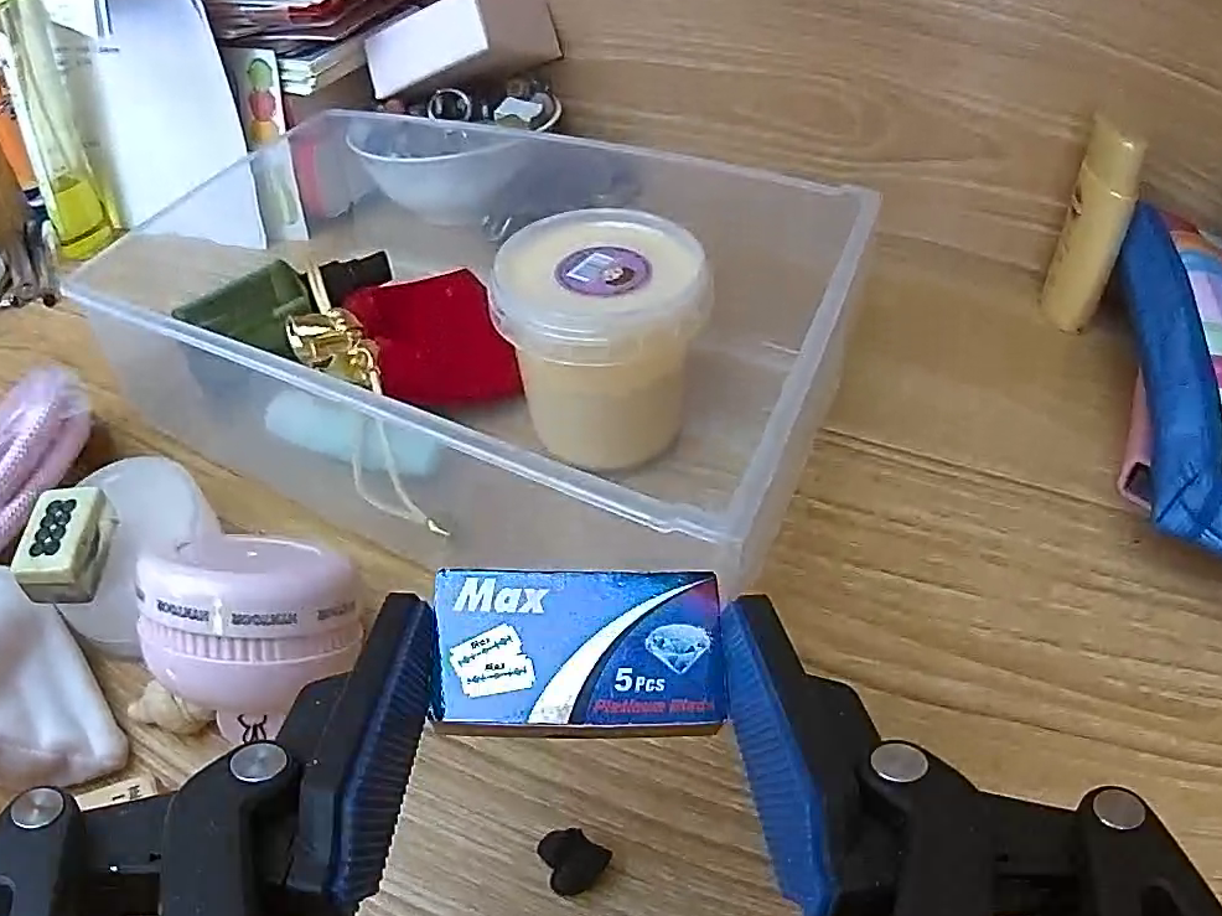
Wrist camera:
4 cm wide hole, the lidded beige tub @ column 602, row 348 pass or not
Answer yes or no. no
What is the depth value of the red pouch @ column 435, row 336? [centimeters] Estimated at 28.8 cm.
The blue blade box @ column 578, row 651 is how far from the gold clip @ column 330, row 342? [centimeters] Around 19.1 cm, point to point.
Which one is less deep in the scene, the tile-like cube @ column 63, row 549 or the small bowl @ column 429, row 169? The tile-like cube is nearer.
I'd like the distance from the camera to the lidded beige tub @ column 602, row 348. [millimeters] The lidded beige tub @ column 602, row 348 sits about 210 mm away.
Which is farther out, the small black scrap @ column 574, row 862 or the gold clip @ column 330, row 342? Farther: the gold clip
